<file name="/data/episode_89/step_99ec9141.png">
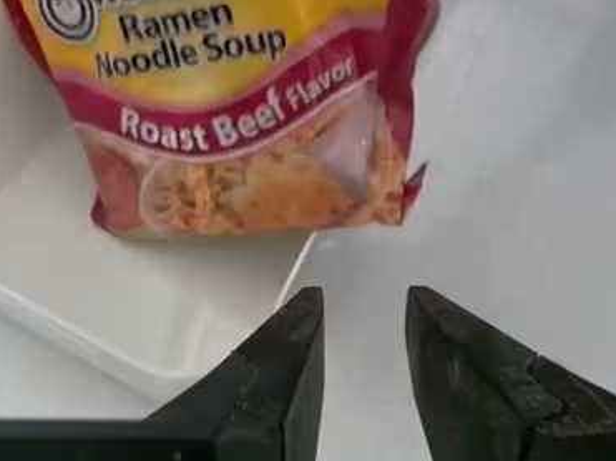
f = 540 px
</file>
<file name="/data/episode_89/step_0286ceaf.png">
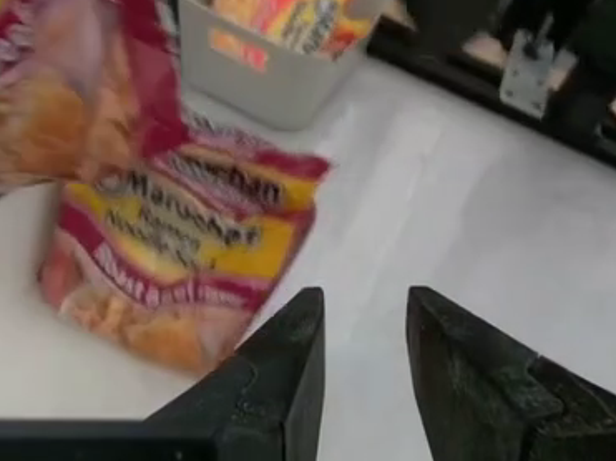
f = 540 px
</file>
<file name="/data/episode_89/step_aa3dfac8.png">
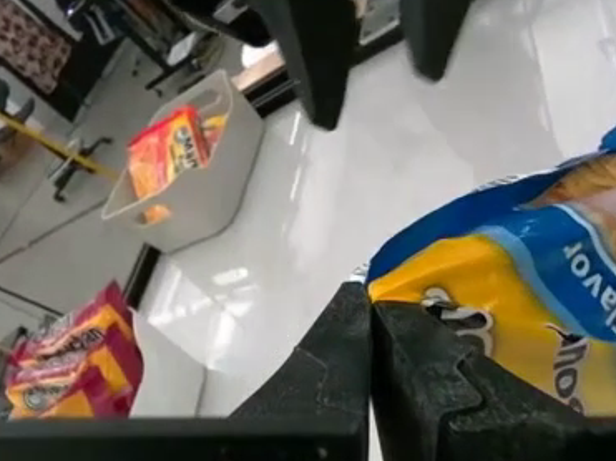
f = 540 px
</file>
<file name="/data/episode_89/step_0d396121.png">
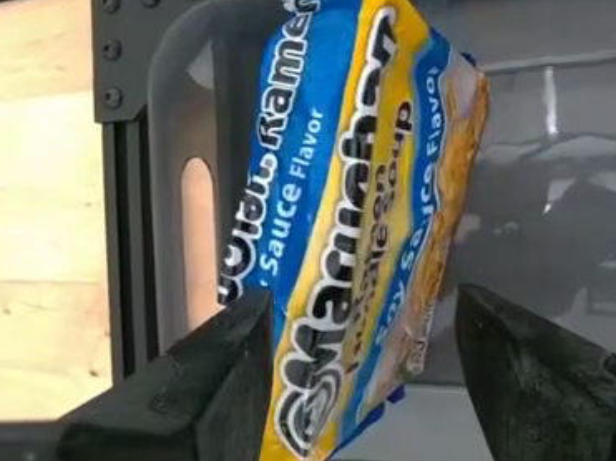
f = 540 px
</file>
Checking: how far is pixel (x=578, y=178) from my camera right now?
7.7 inches.
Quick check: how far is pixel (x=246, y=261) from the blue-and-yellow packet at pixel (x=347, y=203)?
1.0 inches.
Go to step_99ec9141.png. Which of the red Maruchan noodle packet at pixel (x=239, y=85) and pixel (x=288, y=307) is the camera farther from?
The red Maruchan noodle packet at pixel (x=239, y=85).
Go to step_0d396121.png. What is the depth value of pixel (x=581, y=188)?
7.7 inches.
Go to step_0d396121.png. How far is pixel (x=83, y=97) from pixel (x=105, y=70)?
1.5 inches.
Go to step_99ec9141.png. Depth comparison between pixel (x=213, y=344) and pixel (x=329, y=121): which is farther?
Pixel (x=213, y=344).
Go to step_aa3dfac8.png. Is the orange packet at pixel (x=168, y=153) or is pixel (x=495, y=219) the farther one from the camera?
The orange packet at pixel (x=168, y=153).
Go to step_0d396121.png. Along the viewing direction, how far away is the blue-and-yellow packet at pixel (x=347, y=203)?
4.6 inches.
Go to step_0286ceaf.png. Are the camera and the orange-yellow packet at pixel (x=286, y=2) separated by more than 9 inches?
Yes.
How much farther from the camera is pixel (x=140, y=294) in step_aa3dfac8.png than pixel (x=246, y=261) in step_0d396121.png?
18.8 inches.
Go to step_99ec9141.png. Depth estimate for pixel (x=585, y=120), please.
12.5 inches.
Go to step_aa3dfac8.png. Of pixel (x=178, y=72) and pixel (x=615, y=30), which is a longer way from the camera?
Pixel (x=178, y=72).
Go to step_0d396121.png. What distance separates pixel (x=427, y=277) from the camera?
6.7 inches.
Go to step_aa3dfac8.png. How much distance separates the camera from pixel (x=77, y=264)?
133.4 inches.
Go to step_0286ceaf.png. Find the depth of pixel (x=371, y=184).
17.3 inches.
